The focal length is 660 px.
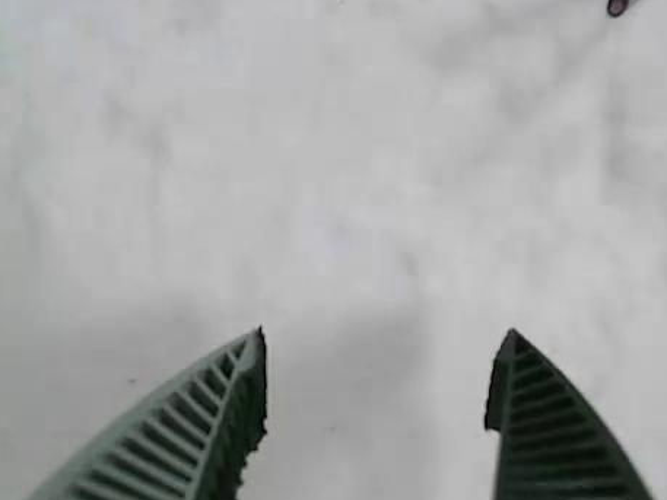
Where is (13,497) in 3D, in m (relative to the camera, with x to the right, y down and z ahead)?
(-0.070, 0.054, 0.143)

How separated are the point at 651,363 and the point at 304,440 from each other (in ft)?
0.25

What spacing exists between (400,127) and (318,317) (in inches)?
1.93

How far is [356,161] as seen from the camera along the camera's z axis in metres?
0.15

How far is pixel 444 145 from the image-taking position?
0.15 metres

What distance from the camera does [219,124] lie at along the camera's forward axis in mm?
159

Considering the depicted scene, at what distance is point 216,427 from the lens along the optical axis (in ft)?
0.33

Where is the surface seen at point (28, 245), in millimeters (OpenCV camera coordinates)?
(-73, -1, 155)

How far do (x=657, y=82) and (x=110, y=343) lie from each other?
5.50 inches

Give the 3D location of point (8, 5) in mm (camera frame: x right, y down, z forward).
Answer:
(-86, -65, 169)

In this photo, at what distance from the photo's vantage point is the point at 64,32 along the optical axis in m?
0.17

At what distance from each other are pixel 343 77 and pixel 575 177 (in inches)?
2.31

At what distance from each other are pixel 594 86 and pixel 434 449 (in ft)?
0.30

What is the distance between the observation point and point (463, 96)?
158 mm

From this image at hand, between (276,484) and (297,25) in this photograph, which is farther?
(297,25)

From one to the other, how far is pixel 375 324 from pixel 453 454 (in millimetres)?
31

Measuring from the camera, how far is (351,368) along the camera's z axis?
14.6 centimetres

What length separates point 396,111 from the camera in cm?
15.8

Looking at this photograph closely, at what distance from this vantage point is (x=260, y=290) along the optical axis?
150 mm
